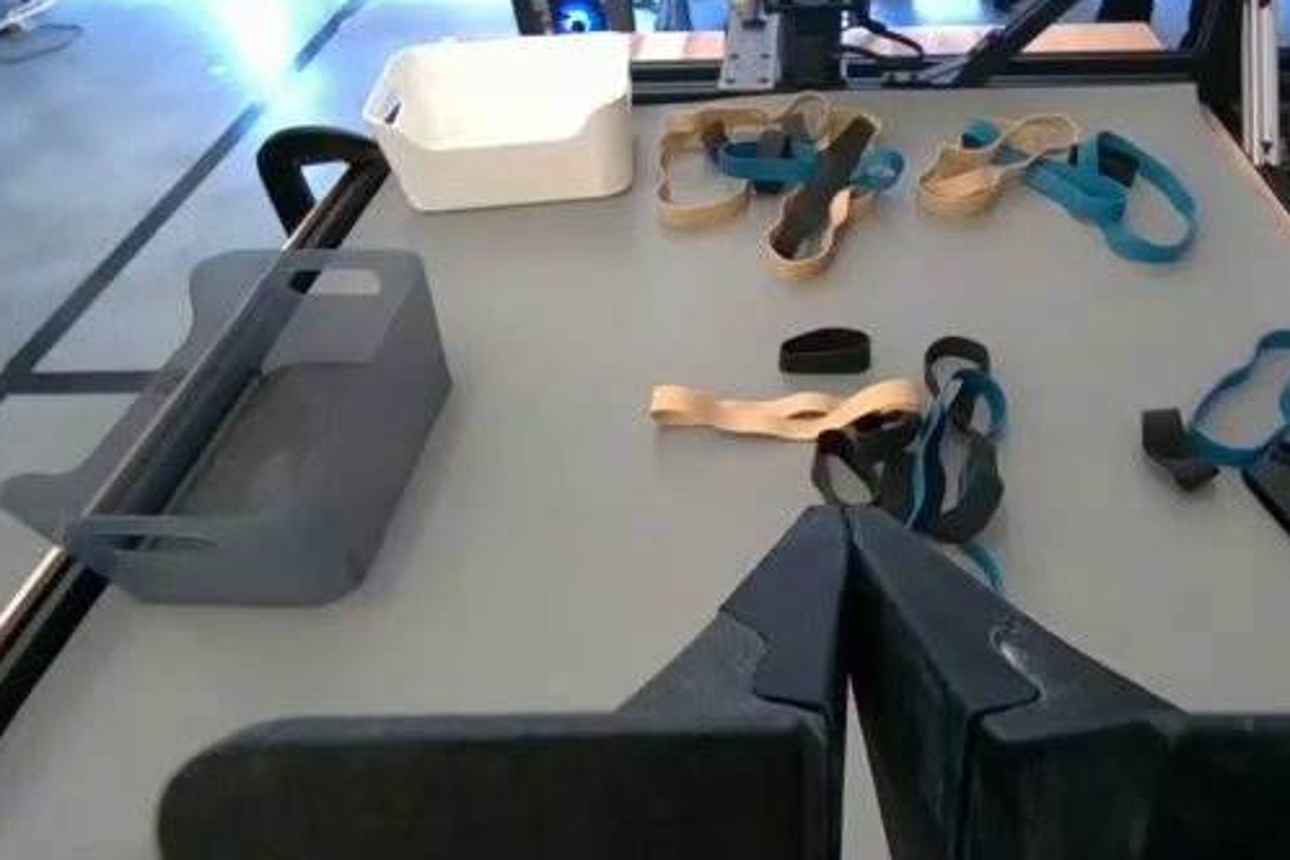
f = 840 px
the dark grey basket at (332, 356) width across: 0.21 meters.
the white basket at (534, 148) width across: 0.19 meters.
estimated depth of the dark grey basket at (332, 356): 0.52 meters.
the white basket at (534, 148) z-depth: 0.62 meters.
